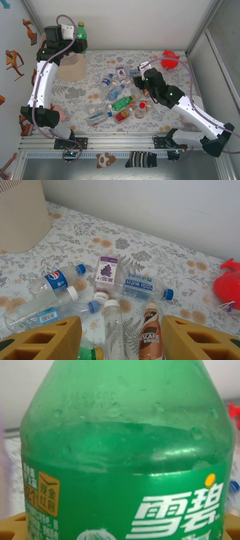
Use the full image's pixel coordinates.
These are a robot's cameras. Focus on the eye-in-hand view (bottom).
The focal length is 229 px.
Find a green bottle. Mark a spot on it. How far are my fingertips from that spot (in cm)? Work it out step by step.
Where the fingertips would meet: pixel (119, 518), depth ≈ 9.3 cm
Green bottle: pixel (126, 468), depth ≈ 4.3 cm
Ahead = object depth − fingertip depth = 4.3 − 9.3 = -5.0 cm
Right of the fingertips ≈ 0.0 cm
Down from the fingertips ≈ -2.8 cm
Distance = √(ahead² + right² + down²) = √((-5.0)² + 0.0² + (-2.8)²) = 5.7 cm
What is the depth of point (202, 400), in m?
0.05
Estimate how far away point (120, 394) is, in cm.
4.8
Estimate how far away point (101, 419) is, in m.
0.05
